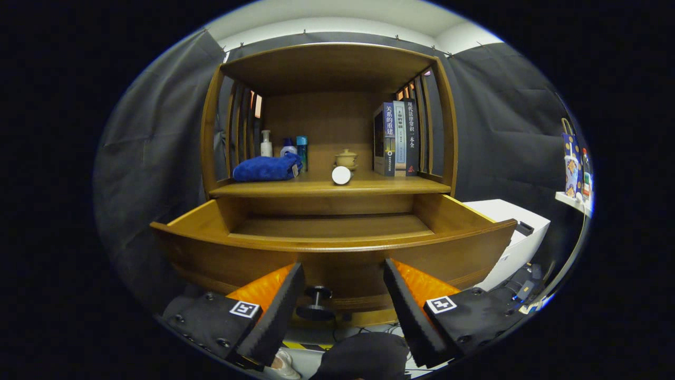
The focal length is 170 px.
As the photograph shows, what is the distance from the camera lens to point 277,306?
0.243 feet

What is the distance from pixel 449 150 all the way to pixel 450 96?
0.16m

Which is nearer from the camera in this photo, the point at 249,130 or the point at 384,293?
the point at 384,293

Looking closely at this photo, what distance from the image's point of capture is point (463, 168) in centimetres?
98.9

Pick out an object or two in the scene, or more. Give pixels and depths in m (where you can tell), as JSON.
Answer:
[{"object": "lidded yellow cup", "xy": [345, 158], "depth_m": 0.579}, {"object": "white box", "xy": [505, 212]}, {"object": "folded blue cloth", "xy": [268, 169], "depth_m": 0.416}, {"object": "countertop stand small bottles", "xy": [286, 146], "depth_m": 0.595}]

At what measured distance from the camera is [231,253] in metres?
0.14

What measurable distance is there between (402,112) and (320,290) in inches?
20.09

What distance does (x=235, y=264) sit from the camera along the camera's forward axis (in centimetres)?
14.4

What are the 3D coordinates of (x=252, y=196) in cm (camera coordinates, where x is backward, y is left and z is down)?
(-32.8, 18.8, -0.2)

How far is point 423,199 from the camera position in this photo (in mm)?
437

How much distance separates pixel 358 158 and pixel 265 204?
39.8 centimetres

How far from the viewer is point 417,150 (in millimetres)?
466

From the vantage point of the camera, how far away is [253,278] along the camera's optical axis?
149 mm

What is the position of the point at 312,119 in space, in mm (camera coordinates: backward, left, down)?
(-612, 116, -350)

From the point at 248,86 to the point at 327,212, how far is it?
23.06 inches

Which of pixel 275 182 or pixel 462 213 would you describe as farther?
pixel 275 182

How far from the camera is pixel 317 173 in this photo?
1.873 feet

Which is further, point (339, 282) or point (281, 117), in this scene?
point (281, 117)
